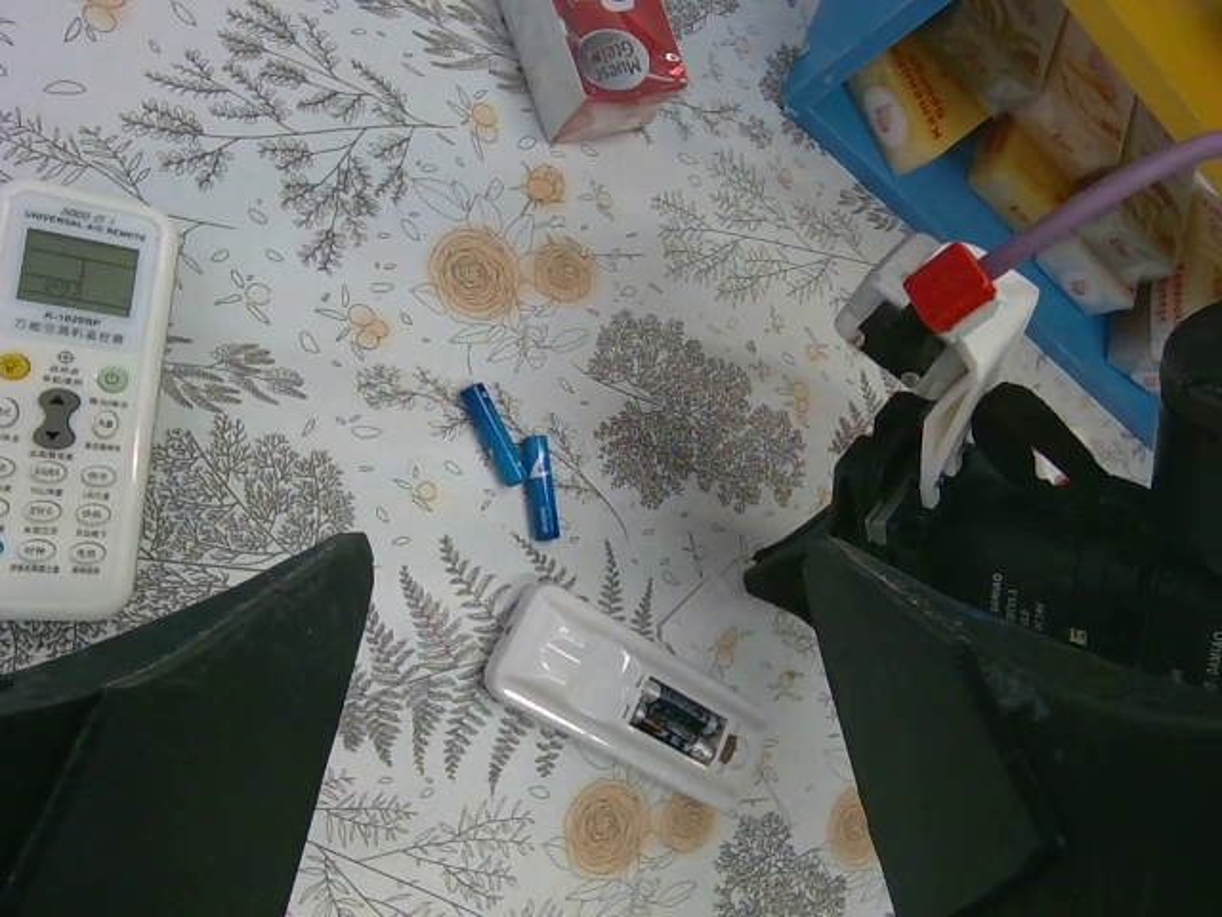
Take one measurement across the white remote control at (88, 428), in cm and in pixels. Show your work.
Physical size ≈ 12.9 cm
Endpoints: (88, 195), (88, 618)
Apparent size = 618 − 195 = 423 px
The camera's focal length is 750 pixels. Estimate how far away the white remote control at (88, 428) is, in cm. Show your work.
Depth = focal length × physical size / apparent size = 750 × 12.9 / 423 = 22.9 cm
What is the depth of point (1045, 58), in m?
0.408
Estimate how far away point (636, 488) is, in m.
0.336
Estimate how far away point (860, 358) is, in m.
0.411
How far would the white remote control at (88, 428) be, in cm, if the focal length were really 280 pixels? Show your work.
Depth = focal length × physical size / apparent size = 280 × 12.9 / 423 = 8.5 cm
